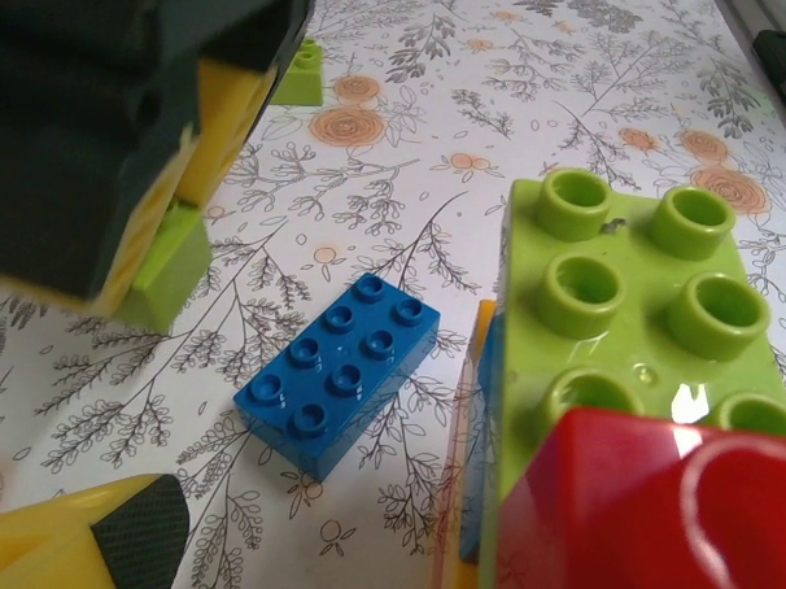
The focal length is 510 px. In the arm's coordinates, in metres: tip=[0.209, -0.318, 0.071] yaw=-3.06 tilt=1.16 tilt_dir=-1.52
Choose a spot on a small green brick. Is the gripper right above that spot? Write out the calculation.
Small green brick: pixel (177, 260)
Spot straight below the gripper: (417, 574)
Error right in the image ≈ -0.068 m
Error up in the image ≈ 0.066 m
Image right, in the arm's axes = (cos(yaw), sin(yaw)) = (cos(-3.06), sin(-3.06)) = (-0.997, -0.082)
Image up, in the arm's axes = (-sin(yaw), cos(yaw)) = (0.082, -0.997)
Move = error right × image right + error up × image up = -0.068 × (-0.997, -0.082) + 0.066 × (0.082, -0.997) = (0.073, -0.060) m
New position = tip + move = (0.209, -0.318) + (0.073, -0.060) = (0.282, -0.378) m
Length of the move = √(0.073² + (-0.060)²) = 0.094 m
Lined up (within 0.02 m)? 0.094 ≥ 0.02, so no
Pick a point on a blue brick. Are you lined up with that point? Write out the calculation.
Blue brick: pixel (313, 401)
Spot straight below the gripper: (417, 574)
Error right in the image ≈ -0.030 m
Error up in the image ≈ 0.039 m
Image right, in the arm's axes = (cos(yaw), sin(yaw)) = (cos(-3.06), sin(-3.06)) = (-0.997, -0.082)
Image up, in the arm's axes = (-sin(yaw), cos(yaw)) = (0.082, -0.997)
Move = error right × image right + error up × image up = -0.030 × (-0.997, -0.082) + 0.039 × (0.082, -0.997) = (0.033, -0.036) m
New position = tip + move = (0.209, -0.318) + (0.033, -0.036) = (0.242, -0.354) m
Length of the move = √(0.033² + (-0.036)²) = 0.049 m
Lined up (within 0.02 m)? 0.049 ≥ 0.02, so no
